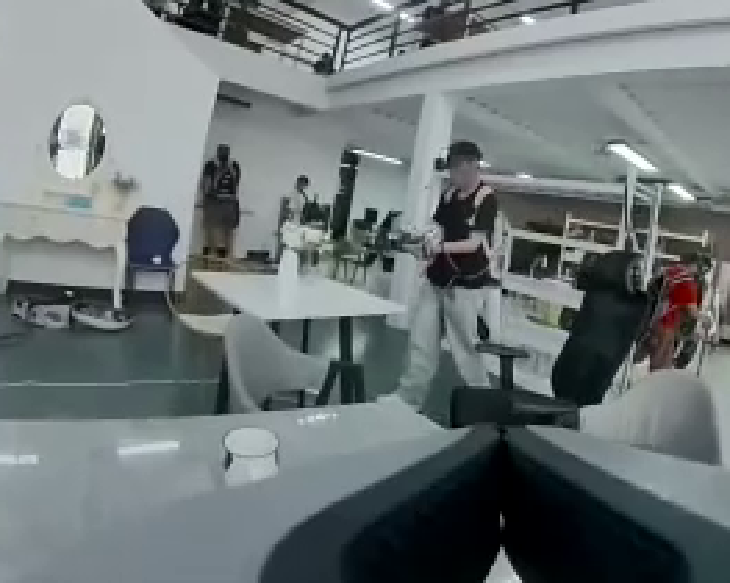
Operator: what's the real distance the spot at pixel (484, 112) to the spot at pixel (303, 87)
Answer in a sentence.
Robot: The distance separating the spot at pixel (484, 112) and the spot at pixel (303, 87) is roughly 2.43 m.
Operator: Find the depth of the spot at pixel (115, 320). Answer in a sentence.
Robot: The photo places the spot at pixel (115, 320) at a depth of 3.03 m.
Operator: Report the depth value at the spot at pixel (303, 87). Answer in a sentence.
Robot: The depth of the spot at pixel (303, 87) is 5.27 m.
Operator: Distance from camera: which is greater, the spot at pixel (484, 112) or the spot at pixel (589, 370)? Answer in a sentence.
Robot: When the spot at pixel (484, 112) and the spot at pixel (589, 370) are compared by camera distance, the farther is the spot at pixel (484, 112).
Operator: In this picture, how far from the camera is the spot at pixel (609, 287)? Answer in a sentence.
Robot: The spot at pixel (609, 287) appears at a camera distance of 1.46 m.
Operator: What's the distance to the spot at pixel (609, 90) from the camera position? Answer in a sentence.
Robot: The spot at pixel (609, 90) sits 2.77 m from the camera.
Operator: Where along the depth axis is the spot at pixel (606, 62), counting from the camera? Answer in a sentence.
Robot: The spot at pixel (606, 62) lies at roughly 2.21 m from the camera.
